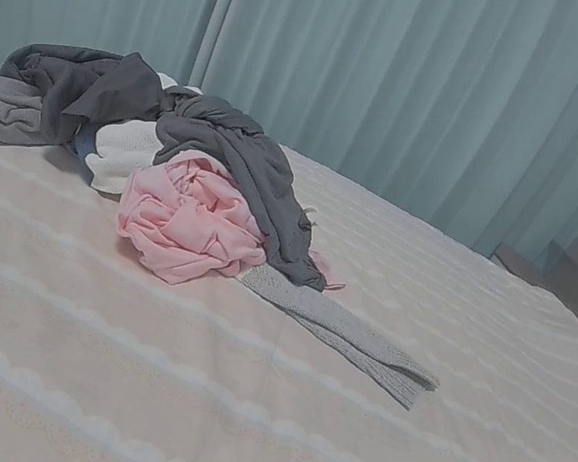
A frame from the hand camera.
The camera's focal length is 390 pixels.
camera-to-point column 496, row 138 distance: 1.43 m
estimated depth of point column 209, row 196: 0.40 m
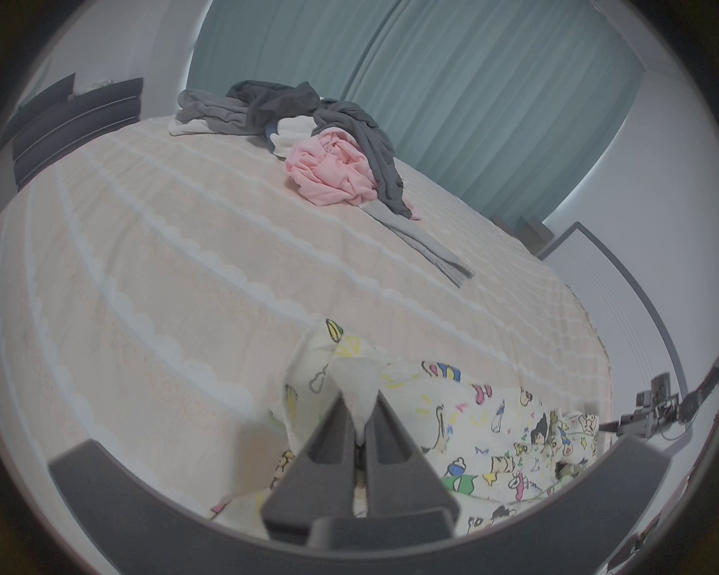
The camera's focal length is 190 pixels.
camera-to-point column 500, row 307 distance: 0.34 m
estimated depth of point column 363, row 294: 0.20 m
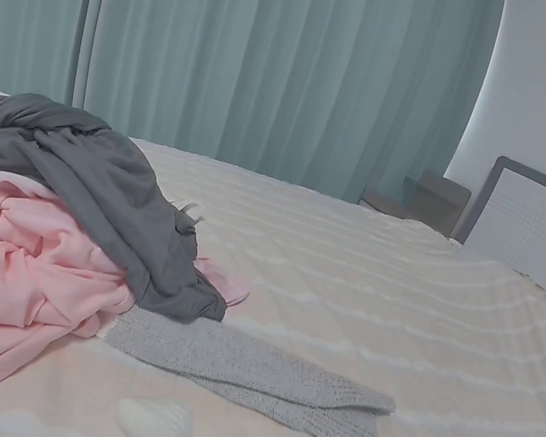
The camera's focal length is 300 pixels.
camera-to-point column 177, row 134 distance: 1.22 m
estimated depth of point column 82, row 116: 0.23 m
